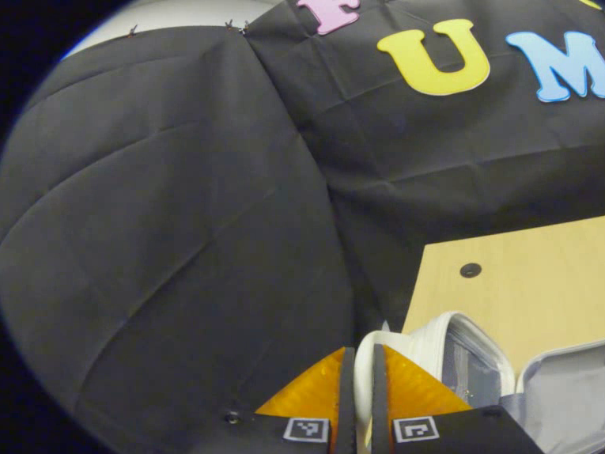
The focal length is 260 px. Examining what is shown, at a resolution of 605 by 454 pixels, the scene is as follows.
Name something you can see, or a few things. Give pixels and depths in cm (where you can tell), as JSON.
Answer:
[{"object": "lid", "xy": [470, 361]}, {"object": "white suitcase", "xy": [581, 400]}, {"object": "wooden table", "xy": [569, 266], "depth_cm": 32.2}]

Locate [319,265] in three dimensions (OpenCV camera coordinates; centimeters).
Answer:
(7.1, 18.6, 105.7)

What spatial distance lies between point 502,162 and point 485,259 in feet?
1.40

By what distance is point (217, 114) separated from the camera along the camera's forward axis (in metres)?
0.76

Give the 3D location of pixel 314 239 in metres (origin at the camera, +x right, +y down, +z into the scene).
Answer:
(0.049, 0.059, 1.064)

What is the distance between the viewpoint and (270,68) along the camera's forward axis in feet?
3.24

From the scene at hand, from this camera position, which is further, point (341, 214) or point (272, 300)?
point (341, 214)

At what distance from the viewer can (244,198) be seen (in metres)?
0.82

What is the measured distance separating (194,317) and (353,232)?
85.7 cm

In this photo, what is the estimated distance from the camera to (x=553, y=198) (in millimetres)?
539

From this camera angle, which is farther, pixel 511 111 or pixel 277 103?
pixel 277 103

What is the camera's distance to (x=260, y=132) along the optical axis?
92.0 centimetres

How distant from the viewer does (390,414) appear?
60 mm

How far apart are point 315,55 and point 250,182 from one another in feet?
2.26

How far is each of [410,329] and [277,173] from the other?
770 millimetres

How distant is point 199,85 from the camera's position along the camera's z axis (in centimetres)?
70.2

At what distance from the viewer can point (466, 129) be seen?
67.4cm

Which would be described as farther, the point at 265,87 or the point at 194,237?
the point at 265,87
